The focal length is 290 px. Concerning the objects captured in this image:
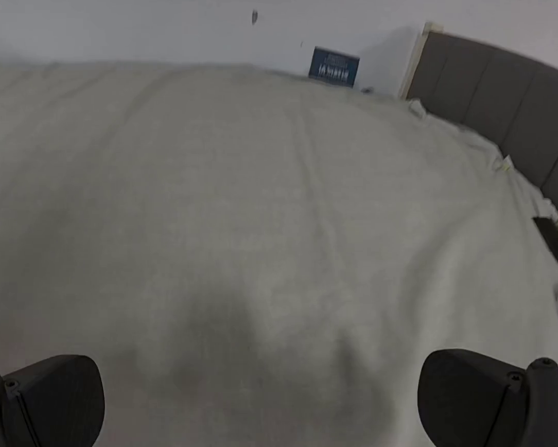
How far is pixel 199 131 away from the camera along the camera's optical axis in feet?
1.15

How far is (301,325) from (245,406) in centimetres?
6.1

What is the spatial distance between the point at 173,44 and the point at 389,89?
79.2cm

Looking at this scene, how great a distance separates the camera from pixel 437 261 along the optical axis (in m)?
0.24

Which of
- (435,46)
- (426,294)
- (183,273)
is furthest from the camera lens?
(435,46)

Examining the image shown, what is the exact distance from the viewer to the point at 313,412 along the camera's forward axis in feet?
0.43

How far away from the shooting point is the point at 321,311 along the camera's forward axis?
183mm

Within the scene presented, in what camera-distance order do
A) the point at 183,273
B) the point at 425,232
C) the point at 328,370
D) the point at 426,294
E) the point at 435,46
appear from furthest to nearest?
the point at 435,46 → the point at 425,232 → the point at 426,294 → the point at 183,273 → the point at 328,370

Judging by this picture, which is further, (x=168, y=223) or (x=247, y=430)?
(x=168, y=223)

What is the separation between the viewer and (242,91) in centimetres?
54.8

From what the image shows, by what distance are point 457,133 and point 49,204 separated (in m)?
0.78

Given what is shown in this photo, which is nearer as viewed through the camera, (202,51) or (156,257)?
(156,257)

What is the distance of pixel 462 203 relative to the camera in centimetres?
34.2

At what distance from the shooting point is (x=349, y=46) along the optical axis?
2.871ft

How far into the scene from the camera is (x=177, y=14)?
717 mm

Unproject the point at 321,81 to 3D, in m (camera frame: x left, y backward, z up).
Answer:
(-0.155, -0.942, 0.497)

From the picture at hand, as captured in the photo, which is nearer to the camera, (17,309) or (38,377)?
(38,377)

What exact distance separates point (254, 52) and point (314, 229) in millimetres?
826

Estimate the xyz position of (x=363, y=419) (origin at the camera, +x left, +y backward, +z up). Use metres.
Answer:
(-0.046, -0.131, -0.105)

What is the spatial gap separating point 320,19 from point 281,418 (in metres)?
1.03

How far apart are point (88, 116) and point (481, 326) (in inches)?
20.01

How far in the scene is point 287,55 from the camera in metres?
0.87

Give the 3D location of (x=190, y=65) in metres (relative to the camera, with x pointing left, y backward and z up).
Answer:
(0.255, -0.742, 0.457)
